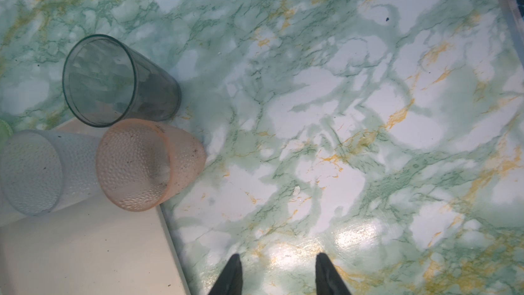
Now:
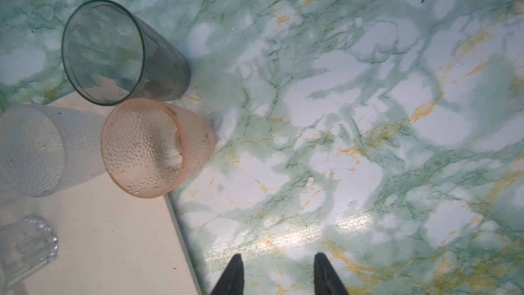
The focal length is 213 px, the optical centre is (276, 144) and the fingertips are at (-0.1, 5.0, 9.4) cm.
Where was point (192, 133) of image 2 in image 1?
[180, 148]
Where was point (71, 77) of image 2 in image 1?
[71, 104]
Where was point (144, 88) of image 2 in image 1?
[138, 110]
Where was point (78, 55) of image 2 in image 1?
[79, 84]
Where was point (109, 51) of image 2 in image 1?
[106, 79]
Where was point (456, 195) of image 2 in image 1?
[436, 196]
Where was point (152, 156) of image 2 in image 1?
[146, 173]
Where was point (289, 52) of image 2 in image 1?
[271, 70]
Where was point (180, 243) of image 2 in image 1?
[174, 259]
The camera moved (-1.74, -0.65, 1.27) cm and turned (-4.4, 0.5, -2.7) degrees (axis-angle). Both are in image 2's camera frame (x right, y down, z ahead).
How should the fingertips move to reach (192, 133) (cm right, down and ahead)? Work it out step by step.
Match in image 1: (180, 148)
Lens distortion: small
Without the rotation = (180, 148) rotated by (4.4, -0.5, 2.7) degrees = (178, 127)
Parallax in x = 178 - 192 = -14 px
Pixels from centre = 178 - 276 = -98 px
Depth = (focal length * move right - pixels from centre * move ahead) / parallax = (213 * (-1.74) - (-98) * 1.27) / (-14) = (-370.62 - (-124.46)) / (-14) = -246.16 / (-14) = 17.6 cm
Right of the camera ~ -7.1 cm
Down from the camera ~ -0.8 cm
Offset = (right, down, depth) - fingertips = (-7.1, -0.8, 17.6) - (-0.1, 5.0, 9.4) = (-7.0, -5.8, 8.2) cm
Between the fingers? no
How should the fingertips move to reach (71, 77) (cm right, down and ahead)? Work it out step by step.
Match in image 1: (71, 104)
Lens distortion: small
Without the rotation = (71, 104) rotated by (4.4, -0.5, 2.7) degrees = (66, 76)
Parallax in x = 66 - 71 = -5 px, too small to triangulate
Estimated depth ~ 17.0 cm
Right of the camera ~ -16.6 cm
Down from the camera ~ -5.0 cm
Offset = (right, down, depth) - fingertips = (-16.6, -5.0, 17.0) - (-0.1, 5.0, 9.4) = (-16.5, -10.0, 7.6) cm
Between the fingers? no
